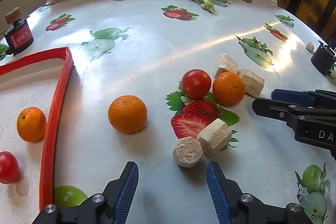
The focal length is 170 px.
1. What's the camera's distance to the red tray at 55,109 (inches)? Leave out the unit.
5.3
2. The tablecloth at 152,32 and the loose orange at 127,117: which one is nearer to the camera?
loose orange
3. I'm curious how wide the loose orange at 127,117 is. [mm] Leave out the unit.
35
